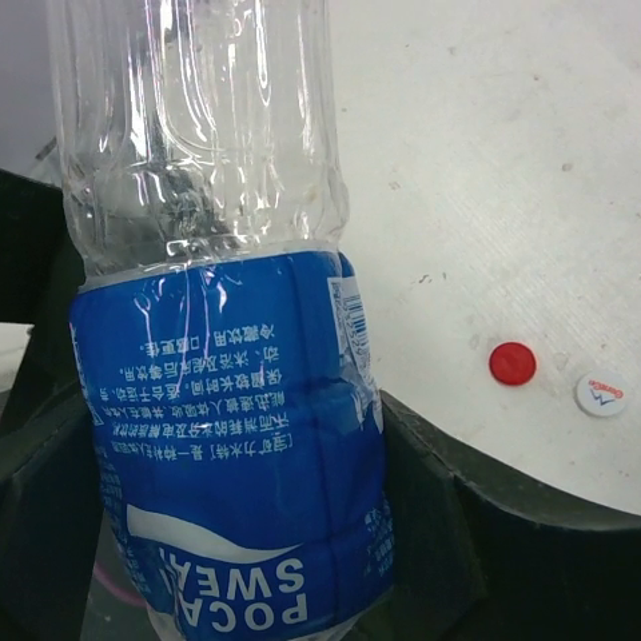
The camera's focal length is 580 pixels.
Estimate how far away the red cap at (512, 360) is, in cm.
41.8
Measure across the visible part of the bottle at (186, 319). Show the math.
Real span ≈ 5.5 cm
Edges: (74, 335), (359, 297)
Span in pixels = sqrt((359 - 74)^2 + (335 - 297)^2) = 288 px
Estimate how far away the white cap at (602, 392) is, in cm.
38.3
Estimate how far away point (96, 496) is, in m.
0.124
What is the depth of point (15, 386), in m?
0.211
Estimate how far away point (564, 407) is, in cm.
40.6
